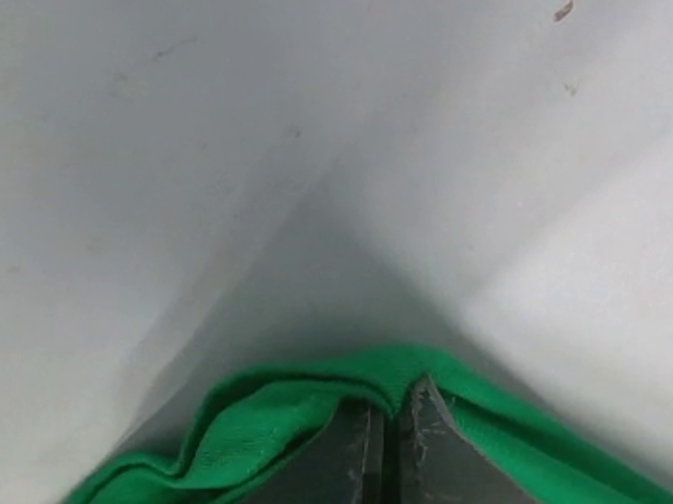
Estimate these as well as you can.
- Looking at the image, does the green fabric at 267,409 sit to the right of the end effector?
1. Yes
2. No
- 2.
